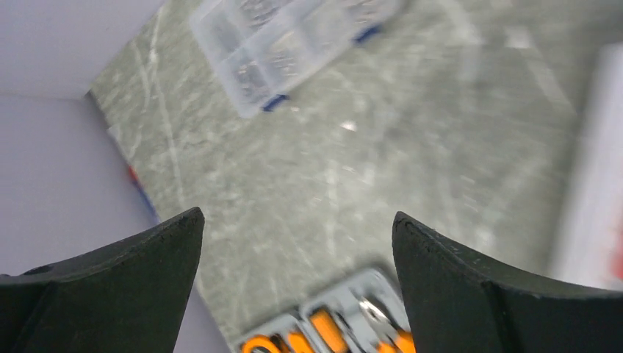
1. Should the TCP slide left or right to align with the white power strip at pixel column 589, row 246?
right
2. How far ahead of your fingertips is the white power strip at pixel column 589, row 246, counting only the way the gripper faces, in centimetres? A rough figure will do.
3
